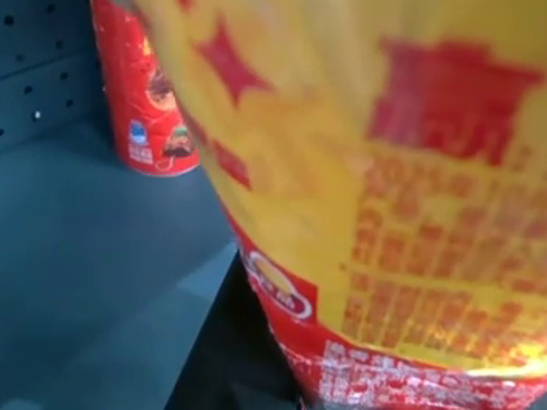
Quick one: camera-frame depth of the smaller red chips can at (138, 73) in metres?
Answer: 0.294 m
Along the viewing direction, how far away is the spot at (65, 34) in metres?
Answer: 0.340 m
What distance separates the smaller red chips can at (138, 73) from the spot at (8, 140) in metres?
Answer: 0.125 m
